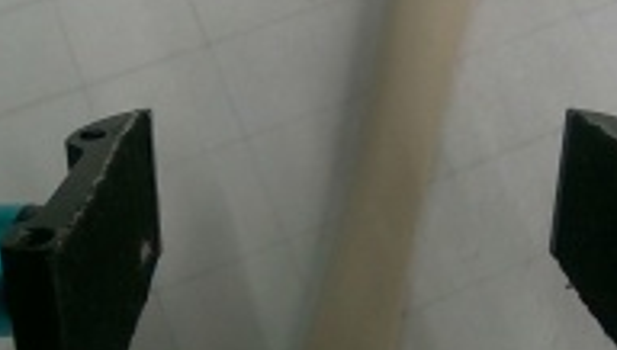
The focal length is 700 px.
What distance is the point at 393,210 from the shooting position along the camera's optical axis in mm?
125

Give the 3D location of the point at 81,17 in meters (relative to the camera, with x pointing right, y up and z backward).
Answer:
(-0.042, 0.029, -0.128)

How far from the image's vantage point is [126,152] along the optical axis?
0.289 ft

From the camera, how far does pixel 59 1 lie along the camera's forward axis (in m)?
0.128

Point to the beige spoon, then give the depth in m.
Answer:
(409,171), 0.127 m

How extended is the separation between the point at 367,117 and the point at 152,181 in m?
0.046

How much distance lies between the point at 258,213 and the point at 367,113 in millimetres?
27

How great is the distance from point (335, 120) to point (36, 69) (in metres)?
0.055

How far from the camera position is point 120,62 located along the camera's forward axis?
0.415ft

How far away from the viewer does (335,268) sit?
12.2 cm

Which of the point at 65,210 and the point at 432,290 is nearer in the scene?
the point at 65,210

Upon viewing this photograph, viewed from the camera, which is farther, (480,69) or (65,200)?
(480,69)

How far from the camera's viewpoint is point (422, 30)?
0.439 feet

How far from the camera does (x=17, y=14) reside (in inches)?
4.98

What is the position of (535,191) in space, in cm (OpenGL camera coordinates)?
(4.1, -0.3, -12.9)

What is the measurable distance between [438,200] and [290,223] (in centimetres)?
2.7

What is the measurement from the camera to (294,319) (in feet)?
0.393

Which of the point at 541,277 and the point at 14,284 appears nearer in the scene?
the point at 14,284
